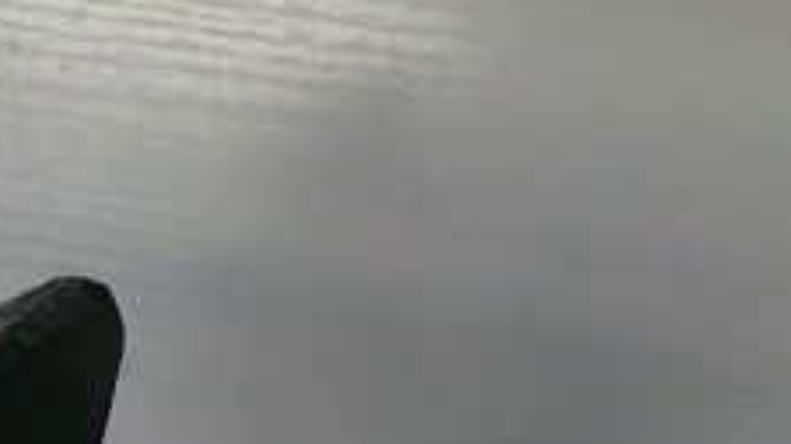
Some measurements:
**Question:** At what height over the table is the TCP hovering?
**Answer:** The drop is 167 mm.

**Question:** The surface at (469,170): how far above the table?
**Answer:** Its height is 0 mm.

